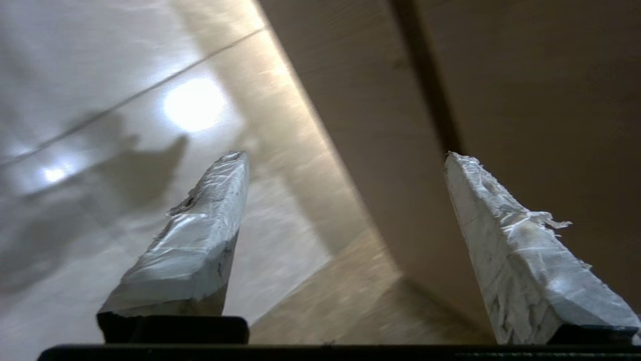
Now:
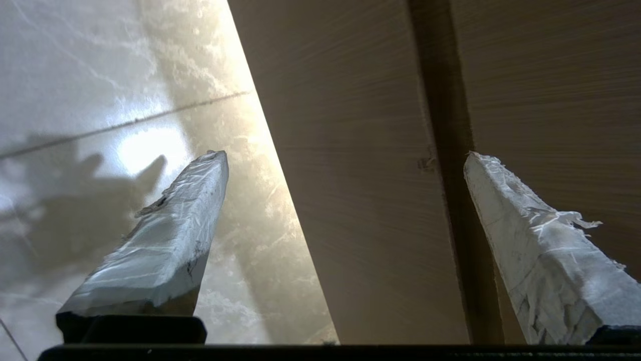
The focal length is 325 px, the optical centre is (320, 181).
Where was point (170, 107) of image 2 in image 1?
[200, 56]
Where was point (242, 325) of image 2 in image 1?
[297, 232]
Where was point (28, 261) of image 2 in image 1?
[128, 198]
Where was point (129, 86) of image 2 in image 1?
[161, 44]
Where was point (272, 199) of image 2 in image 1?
[303, 123]
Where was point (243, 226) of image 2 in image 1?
[282, 151]
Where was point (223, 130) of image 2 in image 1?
[249, 69]
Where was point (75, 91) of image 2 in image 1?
[123, 57]
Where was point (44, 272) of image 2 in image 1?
[141, 205]
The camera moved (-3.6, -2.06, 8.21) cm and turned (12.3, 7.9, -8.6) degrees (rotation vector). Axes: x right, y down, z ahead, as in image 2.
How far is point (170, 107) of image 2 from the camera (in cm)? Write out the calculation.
Match in image 1: (200, 56)
Lens distortion: small
With the camera's turn undone = (200, 56) rotated by (-12.3, -7.9, 8.6) degrees = (171, 107)
Parallax in x = 171 − 170 = 1 px, too small to triangulate
Depth ≈ 56.0 cm
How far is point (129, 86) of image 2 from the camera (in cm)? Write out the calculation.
Match in image 1: (161, 44)
Lens distortion: small
With the camera's turn undone = (161, 44) rotated by (-12.3, -7.9, 8.6) degrees = (134, 88)
Parallax in x = 134 − 129 = 5 px, too small to triangulate
Depth ≈ 52.5 cm
